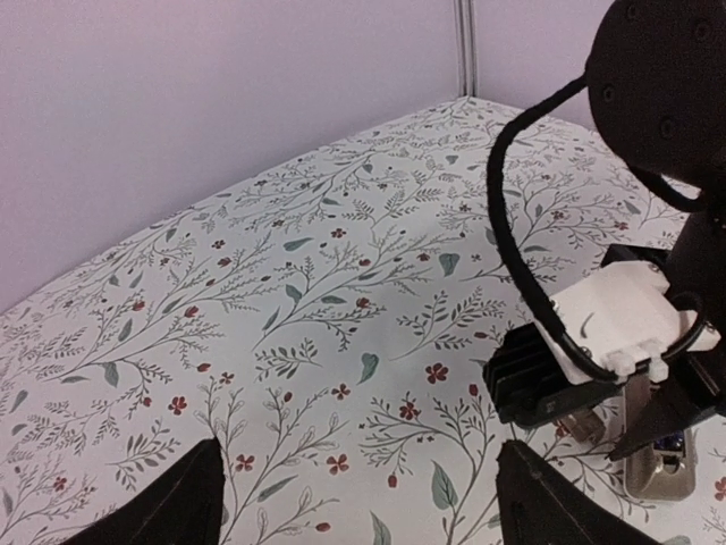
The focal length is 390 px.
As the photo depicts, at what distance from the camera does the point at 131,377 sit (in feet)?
0.951

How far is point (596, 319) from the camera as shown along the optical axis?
12.0 centimetres

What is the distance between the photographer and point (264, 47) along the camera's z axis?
49.3 centimetres

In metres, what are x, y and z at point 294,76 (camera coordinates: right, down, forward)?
(-0.101, -0.295, 0.546)

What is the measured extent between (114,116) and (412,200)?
0.401 metres

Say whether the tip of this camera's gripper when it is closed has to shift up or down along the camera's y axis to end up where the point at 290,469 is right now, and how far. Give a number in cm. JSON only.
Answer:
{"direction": "down", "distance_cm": 7.6}

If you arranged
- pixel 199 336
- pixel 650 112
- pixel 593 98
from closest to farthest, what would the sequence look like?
pixel 650 112 → pixel 593 98 → pixel 199 336

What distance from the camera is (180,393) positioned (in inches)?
10.79

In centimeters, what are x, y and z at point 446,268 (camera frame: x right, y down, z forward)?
(7.9, 0.1, 34.6)

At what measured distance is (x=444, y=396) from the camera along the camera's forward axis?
0.812ft

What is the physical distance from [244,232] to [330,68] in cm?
32.6

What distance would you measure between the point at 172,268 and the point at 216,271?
6.3 centimetres

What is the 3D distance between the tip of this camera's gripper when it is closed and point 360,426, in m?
0.154

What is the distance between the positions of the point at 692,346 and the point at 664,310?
2.1cm

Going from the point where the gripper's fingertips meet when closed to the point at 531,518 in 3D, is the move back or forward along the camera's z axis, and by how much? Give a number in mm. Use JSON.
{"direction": "back", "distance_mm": 21}

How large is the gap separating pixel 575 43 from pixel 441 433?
27.11 inches

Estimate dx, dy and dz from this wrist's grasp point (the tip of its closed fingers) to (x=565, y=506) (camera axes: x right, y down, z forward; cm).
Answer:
(4.0, -0.5, -3.5)

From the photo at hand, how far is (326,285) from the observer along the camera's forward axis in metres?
0.349

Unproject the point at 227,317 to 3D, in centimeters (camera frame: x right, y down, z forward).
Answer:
(-12.0, 4.5, 33.5)

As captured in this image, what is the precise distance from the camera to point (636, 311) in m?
0.120

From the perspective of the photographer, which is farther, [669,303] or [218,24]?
[218,24]

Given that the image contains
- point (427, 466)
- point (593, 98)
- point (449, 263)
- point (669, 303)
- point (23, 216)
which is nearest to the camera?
point (593, 98)

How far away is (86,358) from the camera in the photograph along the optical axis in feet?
1.028

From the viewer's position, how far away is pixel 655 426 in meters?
0.131

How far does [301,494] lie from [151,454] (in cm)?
11.9

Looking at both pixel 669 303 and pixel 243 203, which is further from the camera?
pixel 243 203
